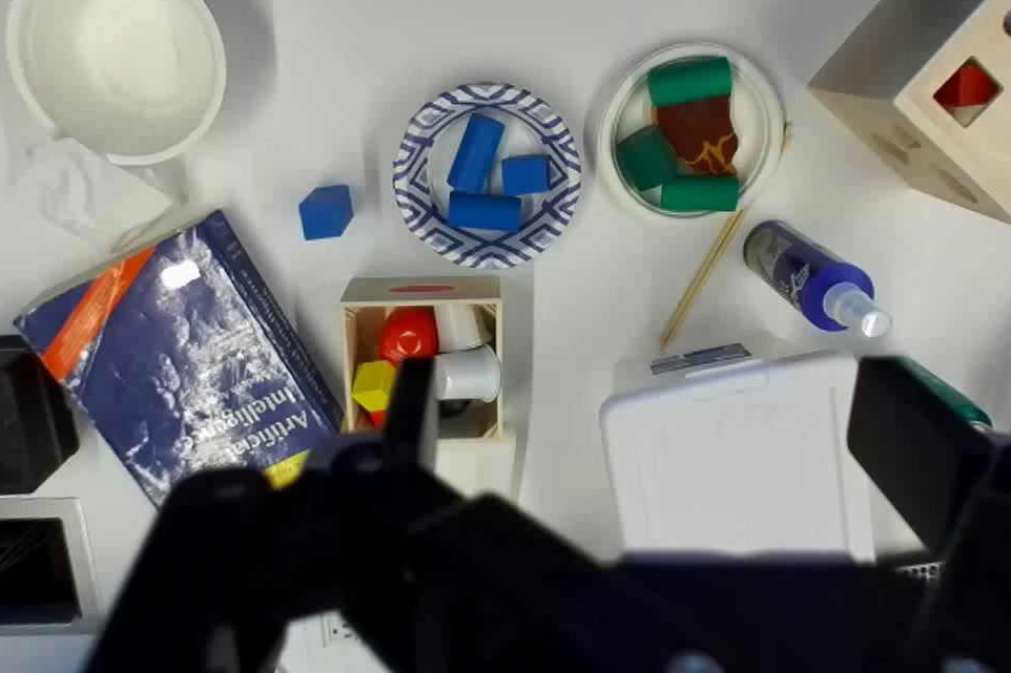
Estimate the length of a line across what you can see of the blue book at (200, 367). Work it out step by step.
Real span: about 18.9 cm
Opposite edges: (98, 430), (284, 317)
Span in pixels = sqrt((284 - 98)^2 + (430 - 317)^2) = 218 px
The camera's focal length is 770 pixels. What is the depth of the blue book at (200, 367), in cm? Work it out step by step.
Depth = focal length * real span / span in pixels = 770 * 18.9 / 218 = 66.8 cm
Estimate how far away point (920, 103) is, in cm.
51.2
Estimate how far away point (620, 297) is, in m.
0.702
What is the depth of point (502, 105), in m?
0.620
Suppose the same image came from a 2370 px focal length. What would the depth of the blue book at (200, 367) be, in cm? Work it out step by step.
Depth = focal length * real span / span in pixels = 2370 * 18.9 / 218 = 205.5 cm
